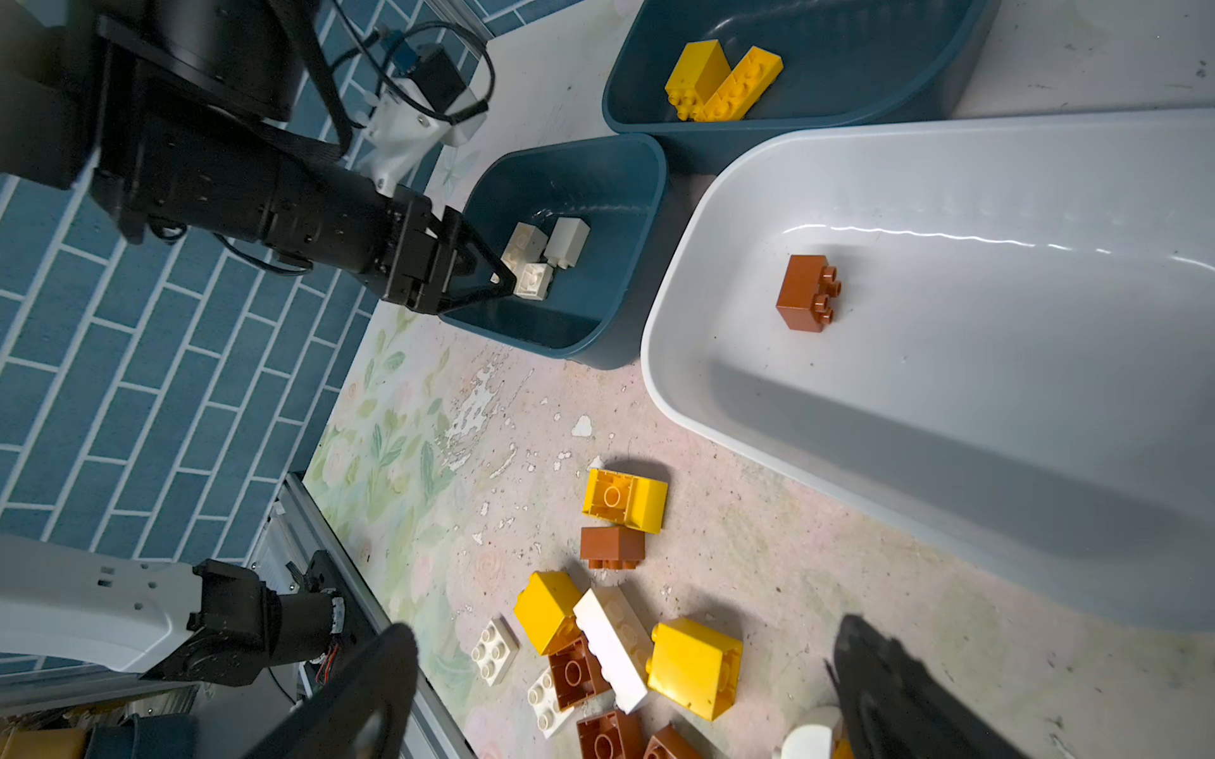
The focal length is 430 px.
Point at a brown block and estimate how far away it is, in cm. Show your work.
Pixel: (807, 291)
Edges: (782, 285), (830, 298)
Apparent span = √((830 − 782)² + (298 − 285)²) = 50 px
Real span ≈ 2.6 cm
Depth = focal length × real span ÷ apparent span = 430 × 2.6 ÷ 50 = 22.4 cm
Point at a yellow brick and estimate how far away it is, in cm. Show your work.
Pixel: (702, 69)
Edges: (677, 62), (713, 92)
Apparent span = √((713 − 677)² + (92 − 62)²) = 47 px
Real span ≈ 3.7 cm
Depth = focal length × real span ÷ apparent span = 430 × 3.7 ÷ 47 = 33.9 cm
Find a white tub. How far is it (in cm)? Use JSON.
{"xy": [997, 401], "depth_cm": 20.4}
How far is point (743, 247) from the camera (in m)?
0.288
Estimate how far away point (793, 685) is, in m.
0.223
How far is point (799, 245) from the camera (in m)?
0.280
